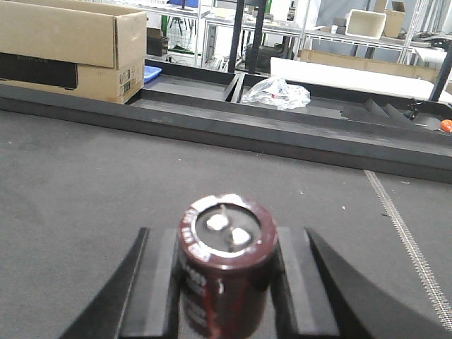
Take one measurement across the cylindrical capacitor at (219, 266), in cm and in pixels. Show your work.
Real size ~ 2.6 cm
Edge pixels: (181, 266), (271, 266)
Size in the image = 271 - 181 = 90 px
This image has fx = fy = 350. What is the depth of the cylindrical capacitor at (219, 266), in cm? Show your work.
Depth = focal length * real size / size in the image = 350 * 2.6 / 90 = 10.1 cm
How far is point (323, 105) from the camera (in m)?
1.741
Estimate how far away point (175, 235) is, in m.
0.106
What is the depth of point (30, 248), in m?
0.554
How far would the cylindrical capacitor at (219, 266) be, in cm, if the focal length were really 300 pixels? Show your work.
Depth = focal length * real size / size in the image = 300 * 2.6 / 90 = 8.7 cm
